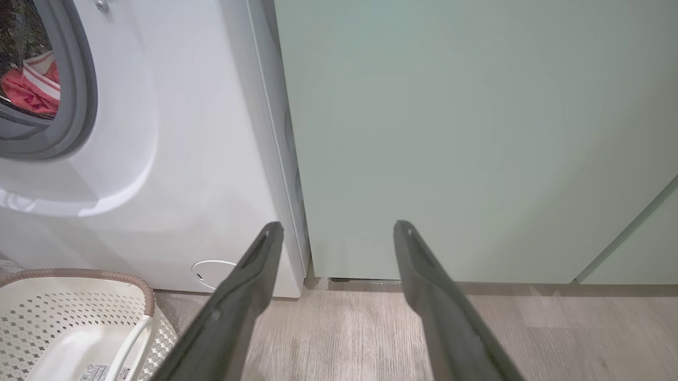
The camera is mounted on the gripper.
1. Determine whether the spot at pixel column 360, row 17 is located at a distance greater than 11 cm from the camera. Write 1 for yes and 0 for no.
1
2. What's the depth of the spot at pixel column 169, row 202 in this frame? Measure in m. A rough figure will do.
0.34 m.
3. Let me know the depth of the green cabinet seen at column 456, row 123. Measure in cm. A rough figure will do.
27 cm.
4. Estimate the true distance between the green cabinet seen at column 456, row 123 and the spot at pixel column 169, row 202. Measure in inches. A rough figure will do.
13 in.
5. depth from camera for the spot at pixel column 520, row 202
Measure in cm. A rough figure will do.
33 cm.
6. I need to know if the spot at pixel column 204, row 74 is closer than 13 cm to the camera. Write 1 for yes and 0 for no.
0
